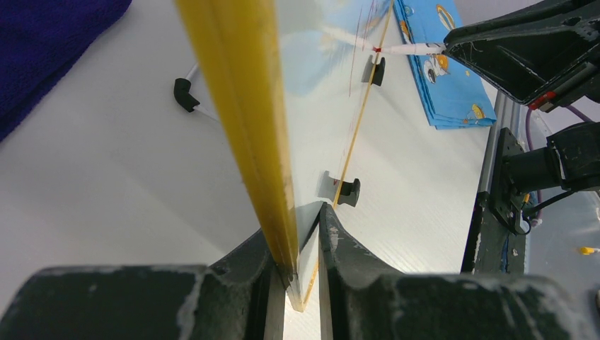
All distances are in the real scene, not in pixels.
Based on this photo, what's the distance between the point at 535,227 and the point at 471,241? approx. 0.209 metres
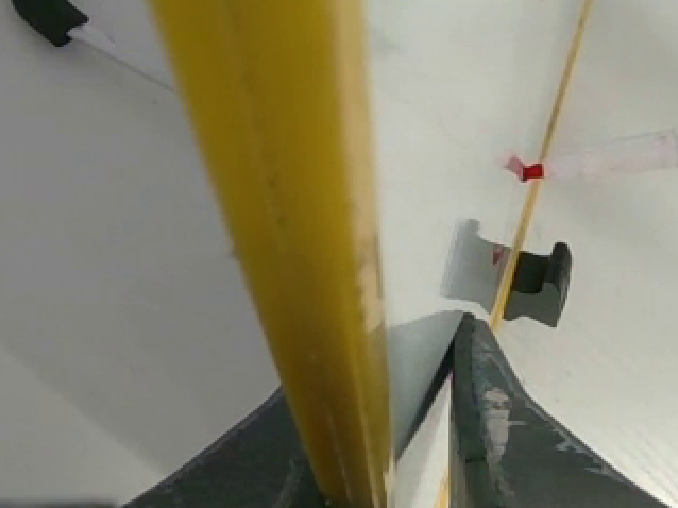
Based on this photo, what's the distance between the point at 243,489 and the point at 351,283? approx. 0.025 metres
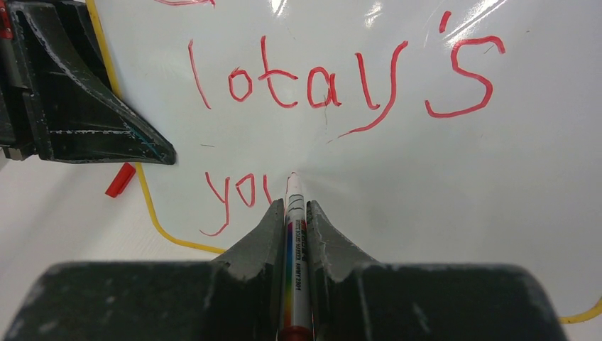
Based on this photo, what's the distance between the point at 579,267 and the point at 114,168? approx. 0.435 metres
